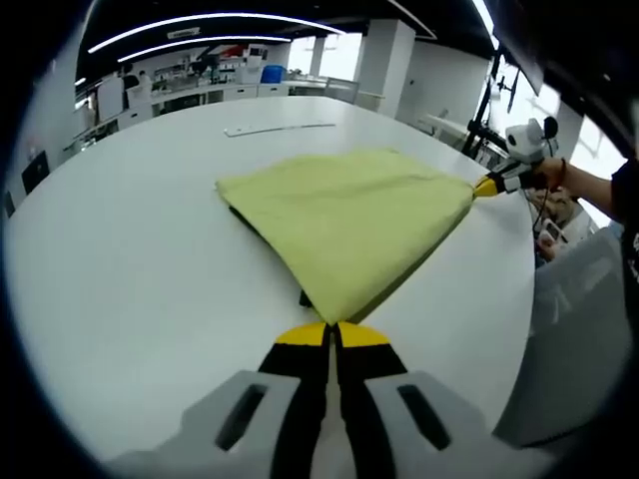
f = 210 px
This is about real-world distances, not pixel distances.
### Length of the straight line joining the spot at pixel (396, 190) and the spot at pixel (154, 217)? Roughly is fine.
315 millimetres

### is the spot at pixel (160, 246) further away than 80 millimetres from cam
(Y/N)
Y

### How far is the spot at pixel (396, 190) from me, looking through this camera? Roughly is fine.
278 millimetres

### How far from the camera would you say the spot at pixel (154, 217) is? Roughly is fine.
182 millimetres

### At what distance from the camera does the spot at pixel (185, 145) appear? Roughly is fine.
340 millimetres

